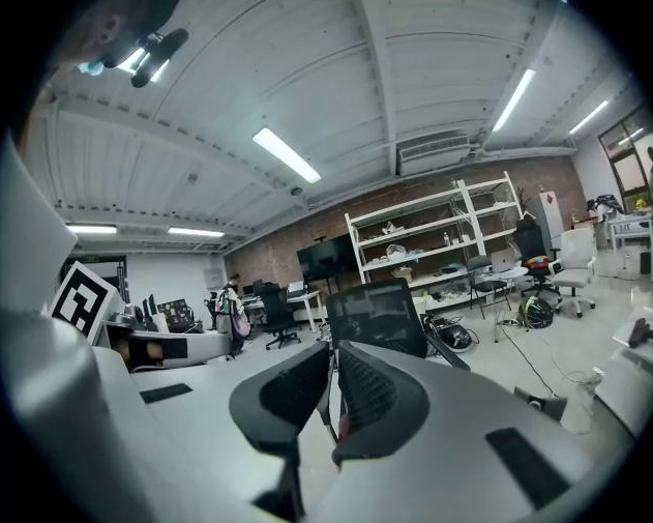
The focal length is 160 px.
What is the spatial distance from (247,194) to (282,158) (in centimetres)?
155.1

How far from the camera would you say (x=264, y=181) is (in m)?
2.446

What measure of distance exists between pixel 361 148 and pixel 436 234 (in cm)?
214.8

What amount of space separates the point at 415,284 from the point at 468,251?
4.531 feet

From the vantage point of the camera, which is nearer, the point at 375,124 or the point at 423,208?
the point at 375,124

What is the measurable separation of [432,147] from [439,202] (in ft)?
3.369

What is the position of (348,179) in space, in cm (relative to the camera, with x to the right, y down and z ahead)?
(48.0, -184.4, 329.8)

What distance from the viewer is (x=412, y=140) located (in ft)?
6.818

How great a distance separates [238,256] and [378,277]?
4.518m

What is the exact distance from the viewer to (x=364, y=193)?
333.5cm

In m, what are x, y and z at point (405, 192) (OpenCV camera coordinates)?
(1.664, -1.491, 2.986)

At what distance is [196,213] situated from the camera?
2.841 metres

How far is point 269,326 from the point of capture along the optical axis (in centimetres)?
262.1

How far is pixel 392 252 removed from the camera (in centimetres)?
261.5

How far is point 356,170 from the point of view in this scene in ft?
9.832

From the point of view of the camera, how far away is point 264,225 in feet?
14.661

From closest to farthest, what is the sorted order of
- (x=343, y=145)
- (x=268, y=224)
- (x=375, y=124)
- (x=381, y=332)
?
(x=381, y=332), (x=375, y=124), (x=343, y=145), (x=268, y=224)

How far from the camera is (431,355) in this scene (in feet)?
4.390

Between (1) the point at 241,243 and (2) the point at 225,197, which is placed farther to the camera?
(1) the point at 241,243

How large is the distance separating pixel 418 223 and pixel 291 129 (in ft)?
9.129

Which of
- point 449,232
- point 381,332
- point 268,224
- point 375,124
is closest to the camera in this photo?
point 381,332

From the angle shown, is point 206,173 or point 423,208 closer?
point 206,173

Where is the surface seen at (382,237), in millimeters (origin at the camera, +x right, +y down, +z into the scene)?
(944, -406, 2554)
